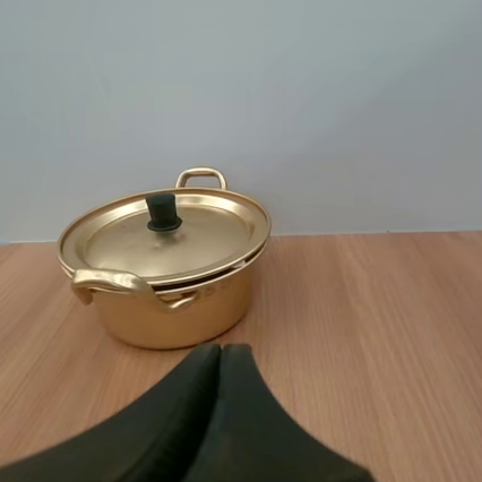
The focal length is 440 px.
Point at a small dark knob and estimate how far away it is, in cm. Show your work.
Pixel: (162, 204)
Edges: (163, 193), (164, 231)
Span in the image = sqrt((164 - 163)^2 + (231 - 193)^2) = 38 px
Actual span ≈ 2.9 cm
Distance from the camera = focal length * actual span / span in the image = 440 * 2.9 / 38 = 33.6 cm
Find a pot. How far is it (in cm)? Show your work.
Pixel: (162, 260)
Edges: (83, 303), (269, 224)
Span in the image = sqrt((269 - 83)^2 + (303 - 224)^2) = 202 px
Actual span ≈ 15.0 cm
Distance from the camera = focal length * actual span / span in the image = 440 * 15.0 / 202 = 32.7 cm
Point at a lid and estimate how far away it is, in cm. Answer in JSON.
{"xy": [181, 234], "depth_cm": 34.6}
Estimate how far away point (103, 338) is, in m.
0.356
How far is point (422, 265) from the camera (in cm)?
43.5
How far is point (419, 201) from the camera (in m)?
0.487
